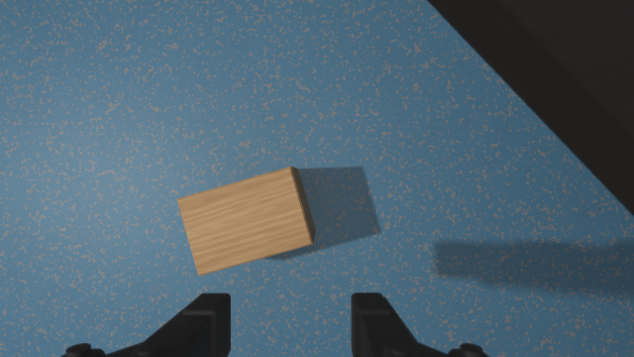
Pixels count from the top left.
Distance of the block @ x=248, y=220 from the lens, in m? around 0.202 m
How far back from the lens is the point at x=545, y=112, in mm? around 825 mm
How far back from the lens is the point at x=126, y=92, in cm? around 26.2 cm
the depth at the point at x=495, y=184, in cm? around 25.7 cm
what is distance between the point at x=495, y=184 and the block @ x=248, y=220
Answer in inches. around 6.8 in
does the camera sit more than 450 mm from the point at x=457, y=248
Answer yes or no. no
